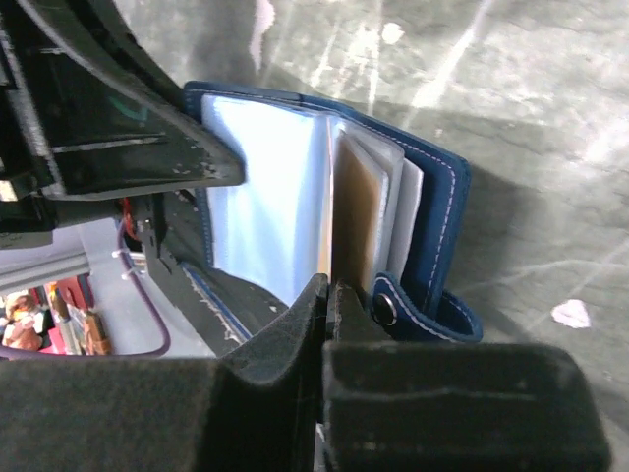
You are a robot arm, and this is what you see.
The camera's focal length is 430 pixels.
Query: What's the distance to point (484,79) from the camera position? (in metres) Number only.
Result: 0.121
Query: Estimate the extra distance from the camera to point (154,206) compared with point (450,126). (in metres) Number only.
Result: 0.224
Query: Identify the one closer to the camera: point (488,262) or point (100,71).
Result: point (488,262)
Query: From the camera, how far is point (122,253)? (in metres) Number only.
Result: 0.498
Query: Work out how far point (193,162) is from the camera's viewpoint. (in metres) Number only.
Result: 0.203
